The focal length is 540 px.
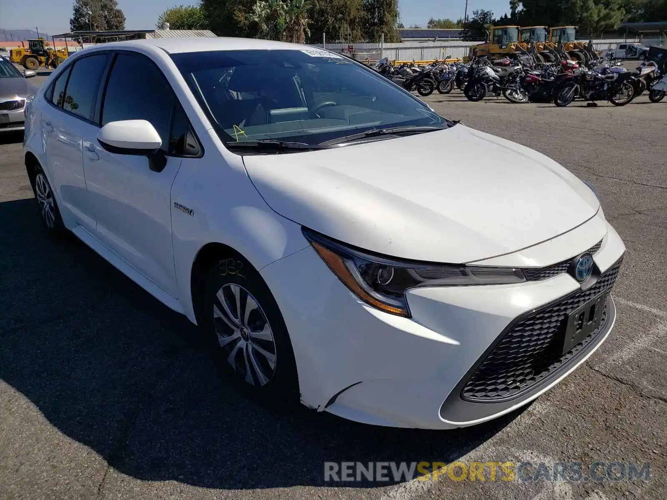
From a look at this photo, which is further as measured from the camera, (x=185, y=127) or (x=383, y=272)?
(x=185, y=127)

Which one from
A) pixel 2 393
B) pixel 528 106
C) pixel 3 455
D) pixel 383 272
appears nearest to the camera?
pixel 383 272

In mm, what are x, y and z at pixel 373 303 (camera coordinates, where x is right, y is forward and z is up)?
(140, 1915, -190)

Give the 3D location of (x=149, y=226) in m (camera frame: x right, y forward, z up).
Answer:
(-0.99, 2.92, 0.12)

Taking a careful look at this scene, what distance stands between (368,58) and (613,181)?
95.7 ft

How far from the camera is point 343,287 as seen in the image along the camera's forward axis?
1946mm

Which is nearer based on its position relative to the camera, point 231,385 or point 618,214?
point 231,385

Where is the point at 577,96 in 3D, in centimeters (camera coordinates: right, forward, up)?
(701, 1562, 441)

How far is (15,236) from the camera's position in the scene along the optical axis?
505cm

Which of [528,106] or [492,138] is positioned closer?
[492,138]

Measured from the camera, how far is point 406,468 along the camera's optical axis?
7.36 ft

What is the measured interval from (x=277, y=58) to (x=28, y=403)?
92.4 inches

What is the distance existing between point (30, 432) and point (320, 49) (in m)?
2.93

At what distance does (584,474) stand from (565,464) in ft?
0.26

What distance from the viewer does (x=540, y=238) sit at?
2100 millimetres

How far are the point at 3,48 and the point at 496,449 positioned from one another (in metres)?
71.0

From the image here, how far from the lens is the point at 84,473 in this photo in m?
2.22

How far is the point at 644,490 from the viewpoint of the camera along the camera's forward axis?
2.09m

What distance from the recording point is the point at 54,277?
13.6 ft

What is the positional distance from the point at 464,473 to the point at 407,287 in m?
0.87

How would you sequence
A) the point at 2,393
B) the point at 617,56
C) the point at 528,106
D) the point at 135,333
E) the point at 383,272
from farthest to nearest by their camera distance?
the point at 617,56
the point at 528,106
the point at 135,333
the point at 2,393
the point at 383,272

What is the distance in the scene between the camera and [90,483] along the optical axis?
216cm

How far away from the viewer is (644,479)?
7.04ft
